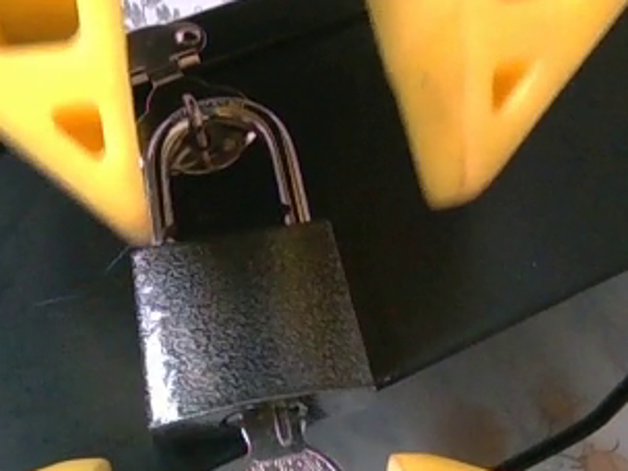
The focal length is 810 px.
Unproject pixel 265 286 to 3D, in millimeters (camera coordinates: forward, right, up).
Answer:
(117, -7, -7)

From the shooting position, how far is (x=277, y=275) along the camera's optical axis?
0.386 ft

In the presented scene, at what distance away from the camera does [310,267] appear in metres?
0.12

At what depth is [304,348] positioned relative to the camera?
113mm

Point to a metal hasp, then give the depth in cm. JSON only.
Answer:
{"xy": [168, 65], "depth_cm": 15.4}

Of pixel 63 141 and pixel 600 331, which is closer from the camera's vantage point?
pixel 63 141

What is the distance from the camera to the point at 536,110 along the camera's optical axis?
0.314 feet

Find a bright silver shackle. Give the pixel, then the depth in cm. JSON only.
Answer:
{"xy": [292, 172], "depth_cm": 13.6}

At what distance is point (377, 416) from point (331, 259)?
32 mm

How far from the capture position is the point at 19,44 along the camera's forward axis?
89 mm

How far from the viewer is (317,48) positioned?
0.16 metres

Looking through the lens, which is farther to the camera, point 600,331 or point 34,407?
point 600,331

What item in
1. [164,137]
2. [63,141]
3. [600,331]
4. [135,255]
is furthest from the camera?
[600,331]

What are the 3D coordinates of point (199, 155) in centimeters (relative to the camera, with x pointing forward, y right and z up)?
(14.2, -2.0, 1.4)

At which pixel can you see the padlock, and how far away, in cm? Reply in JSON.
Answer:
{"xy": [255, 323], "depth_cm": 11.4}

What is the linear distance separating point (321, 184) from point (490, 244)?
3.0cm

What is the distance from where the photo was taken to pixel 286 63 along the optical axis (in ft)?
0.52

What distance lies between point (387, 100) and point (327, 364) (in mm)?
62

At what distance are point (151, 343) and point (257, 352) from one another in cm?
1.5

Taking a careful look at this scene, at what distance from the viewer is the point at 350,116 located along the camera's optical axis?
152 millimetres
